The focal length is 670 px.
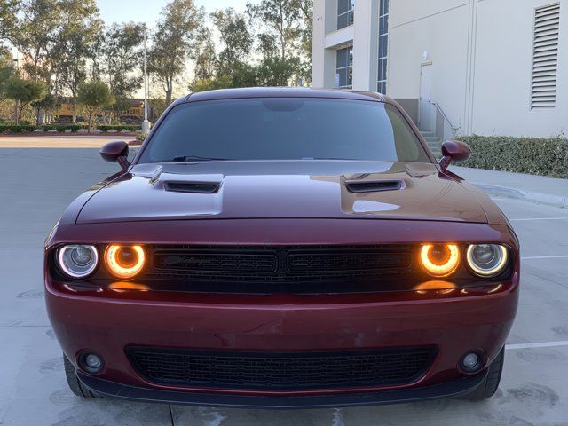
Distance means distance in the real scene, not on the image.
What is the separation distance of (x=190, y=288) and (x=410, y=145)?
1968 mm

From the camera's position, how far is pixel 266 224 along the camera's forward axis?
95.6 inches

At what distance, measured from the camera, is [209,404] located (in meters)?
2.40

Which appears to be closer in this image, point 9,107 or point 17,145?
point 17,145

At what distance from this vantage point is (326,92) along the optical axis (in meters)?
4.35

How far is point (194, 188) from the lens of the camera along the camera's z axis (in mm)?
2908

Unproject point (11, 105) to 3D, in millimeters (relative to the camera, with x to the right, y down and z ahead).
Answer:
(-30818, -12216, 76000)

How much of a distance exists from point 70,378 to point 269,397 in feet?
3.52

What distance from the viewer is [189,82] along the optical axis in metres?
67.9

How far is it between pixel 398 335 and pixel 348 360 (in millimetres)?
214

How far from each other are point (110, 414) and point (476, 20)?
19.2 meters

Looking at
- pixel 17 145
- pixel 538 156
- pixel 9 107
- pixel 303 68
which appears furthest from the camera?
pixel 9 107

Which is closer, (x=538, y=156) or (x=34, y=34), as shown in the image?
(x=538, y=156)

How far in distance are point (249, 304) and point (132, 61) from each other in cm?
7084

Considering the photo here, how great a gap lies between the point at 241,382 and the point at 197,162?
4.88 ft

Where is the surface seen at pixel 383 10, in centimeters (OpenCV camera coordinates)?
(425, -863, 2855)

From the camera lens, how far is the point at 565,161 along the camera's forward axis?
13922 millimetres

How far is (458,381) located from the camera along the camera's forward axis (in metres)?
2.53

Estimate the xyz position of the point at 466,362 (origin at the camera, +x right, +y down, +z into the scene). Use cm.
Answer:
(68, 56, 251)

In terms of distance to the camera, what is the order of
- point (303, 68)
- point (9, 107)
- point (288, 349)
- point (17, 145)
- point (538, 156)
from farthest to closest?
point (9, 107) > point (303, 68) > point (17, 145) > point (538, 156) > point (288, 349)

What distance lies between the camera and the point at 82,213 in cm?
266

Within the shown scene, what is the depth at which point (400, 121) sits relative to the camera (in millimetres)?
4168

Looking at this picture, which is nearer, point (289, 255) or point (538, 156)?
point (289, 255)
